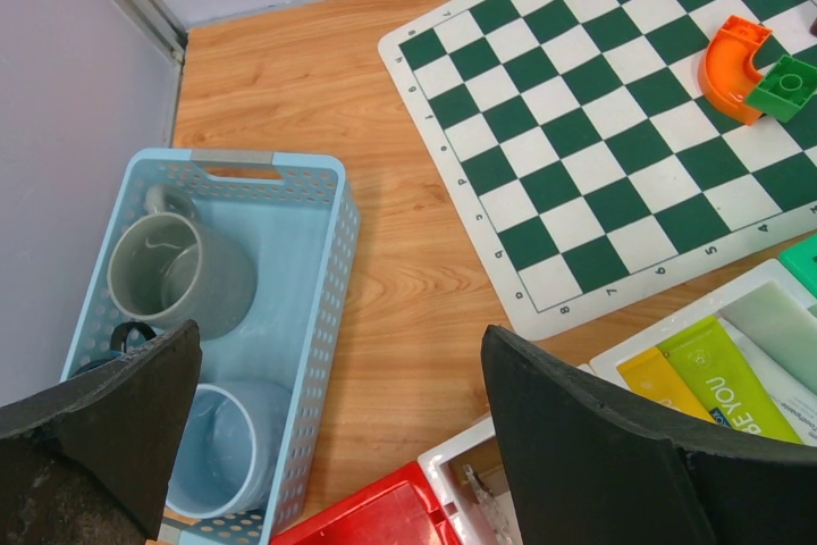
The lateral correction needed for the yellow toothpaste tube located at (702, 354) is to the right.
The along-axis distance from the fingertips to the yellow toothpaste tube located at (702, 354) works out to 3.2 inches.
